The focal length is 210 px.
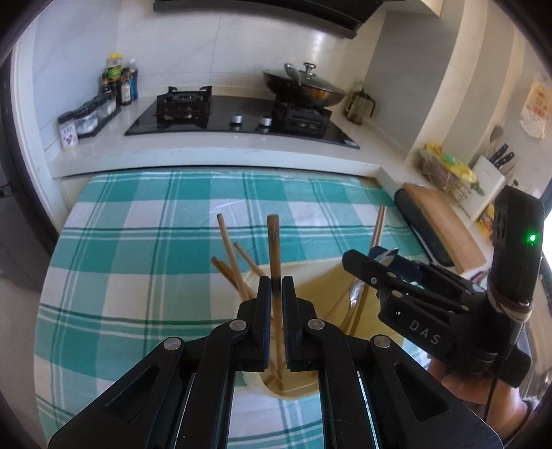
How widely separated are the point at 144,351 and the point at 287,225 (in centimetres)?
34.0

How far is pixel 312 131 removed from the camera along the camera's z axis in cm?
66.1

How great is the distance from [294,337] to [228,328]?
25 mm

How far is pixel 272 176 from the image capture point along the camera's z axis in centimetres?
52.4

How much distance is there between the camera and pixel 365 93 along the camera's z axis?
836 millimetres

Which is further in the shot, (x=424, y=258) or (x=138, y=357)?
(x=424, y=258)

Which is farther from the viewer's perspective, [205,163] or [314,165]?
[314,165]

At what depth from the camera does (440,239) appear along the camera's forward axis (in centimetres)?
41.4

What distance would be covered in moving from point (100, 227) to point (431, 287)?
1.688ft

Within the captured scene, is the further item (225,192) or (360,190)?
(360,190)

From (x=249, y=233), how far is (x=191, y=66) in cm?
85.7

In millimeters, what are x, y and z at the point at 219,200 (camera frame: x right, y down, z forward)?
(-114, -60, 434)

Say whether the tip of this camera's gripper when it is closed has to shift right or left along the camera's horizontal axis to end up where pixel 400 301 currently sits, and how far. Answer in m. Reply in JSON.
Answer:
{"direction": "right", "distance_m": 0.066}

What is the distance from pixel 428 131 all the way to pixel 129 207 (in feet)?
3.392

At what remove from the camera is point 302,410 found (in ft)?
0.674

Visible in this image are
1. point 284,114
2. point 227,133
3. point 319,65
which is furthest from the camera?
point 319,65

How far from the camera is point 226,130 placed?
0.537 meters

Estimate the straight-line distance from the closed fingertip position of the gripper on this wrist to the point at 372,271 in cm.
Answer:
7.0

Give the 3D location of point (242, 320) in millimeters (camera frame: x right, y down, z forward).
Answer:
(-13, 37, 79)

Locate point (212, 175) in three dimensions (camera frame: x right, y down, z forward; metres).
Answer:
(-0.146, -0.126, 0.478)

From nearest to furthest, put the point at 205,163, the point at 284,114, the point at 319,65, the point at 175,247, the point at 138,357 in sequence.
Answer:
the point at 138,357, the point at 175,247, the point at 205,163, the point at 284,114, the point at 319,65

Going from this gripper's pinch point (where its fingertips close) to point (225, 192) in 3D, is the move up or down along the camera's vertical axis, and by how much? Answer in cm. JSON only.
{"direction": "up", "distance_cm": 11.3}

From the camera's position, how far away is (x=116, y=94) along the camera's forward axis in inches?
21.37

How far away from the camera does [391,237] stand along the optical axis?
47.7 centimetres

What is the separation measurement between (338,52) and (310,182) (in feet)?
2.672

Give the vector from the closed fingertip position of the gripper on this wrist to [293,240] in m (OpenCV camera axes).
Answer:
(0.037, -0.012, 0.273)

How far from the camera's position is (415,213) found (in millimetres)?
486
